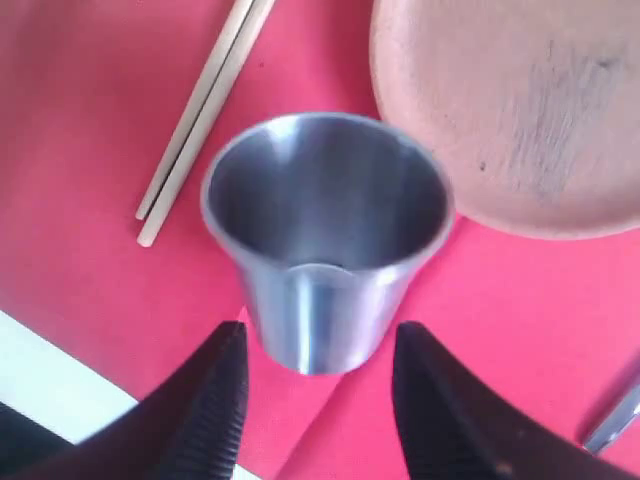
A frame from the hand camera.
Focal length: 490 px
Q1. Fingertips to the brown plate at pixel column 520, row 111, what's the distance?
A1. 5.3 in

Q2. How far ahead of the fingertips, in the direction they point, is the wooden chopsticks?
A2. 4.7 in

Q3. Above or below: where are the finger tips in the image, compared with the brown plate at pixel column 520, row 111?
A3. Below

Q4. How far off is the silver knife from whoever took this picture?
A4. 8.9 in

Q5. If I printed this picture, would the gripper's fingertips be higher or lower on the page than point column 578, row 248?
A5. Lower

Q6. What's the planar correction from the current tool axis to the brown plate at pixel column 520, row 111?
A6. 3.2 in right and 1.8 in up

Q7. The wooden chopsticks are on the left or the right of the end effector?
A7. Left

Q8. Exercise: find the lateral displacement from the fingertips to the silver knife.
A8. 5.3 in right

